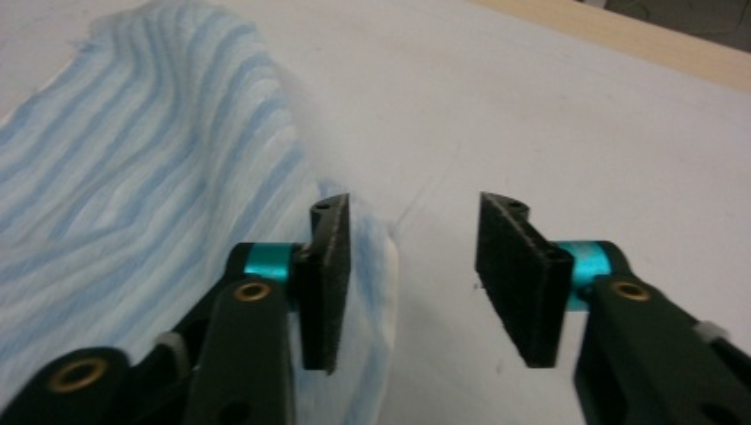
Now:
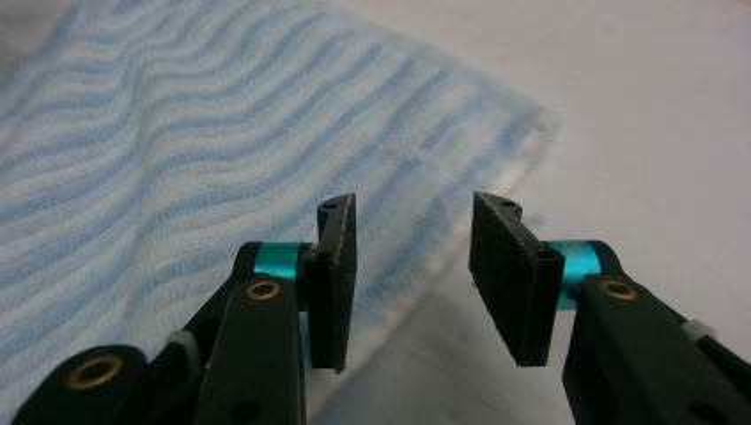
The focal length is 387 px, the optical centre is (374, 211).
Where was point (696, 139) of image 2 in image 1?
[682, 201]
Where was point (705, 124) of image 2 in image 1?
[688, 189]
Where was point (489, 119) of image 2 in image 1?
[509, 173]
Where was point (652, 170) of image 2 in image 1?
[647, 227]
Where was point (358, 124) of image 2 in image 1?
[393, 170]
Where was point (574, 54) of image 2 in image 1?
[579, 116]
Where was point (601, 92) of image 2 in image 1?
[603, 154]
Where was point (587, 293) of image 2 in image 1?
on the gripper
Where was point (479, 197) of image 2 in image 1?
on the gripper
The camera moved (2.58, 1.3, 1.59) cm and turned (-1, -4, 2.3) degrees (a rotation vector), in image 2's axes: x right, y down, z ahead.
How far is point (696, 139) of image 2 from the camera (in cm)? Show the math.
In image 1: (682, 201)
Lens distortion: small
Corrected for the turn = (682, 201) rotated by (1, 4, -2.3) degrees = (728, 180)
Disparity in y = 180 − 139 = 41 px
Pixels from centre = 180 − 211 = -31 px
Depth = (focal length × move down − pixels from centre × move ahead) / disparity = (387 × 1.3 − (-31) × 1.59) / 41 = (503.1 − (-49.29)) / 41 = 552.39 / 41 = 13.5 cm
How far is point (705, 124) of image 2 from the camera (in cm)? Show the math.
In image 1: (688, 189)
Lens distortion: small
Corrected for the turn = (688, 189) rotated by (1, 4, -2.3) degrees = (735, 167)
Disparity in y = 167 − 124 = 43 px
Pixels from centre = 167 − 211 = -44 px
Depth = (focal length × move down − pixels from centre × move ahead) / disparity = (387 × 1.3 − (-44) × 1.59) / 43 = (503.1 − (-69.96)) / 43 = 573.06 / 43 = 13.3 cm
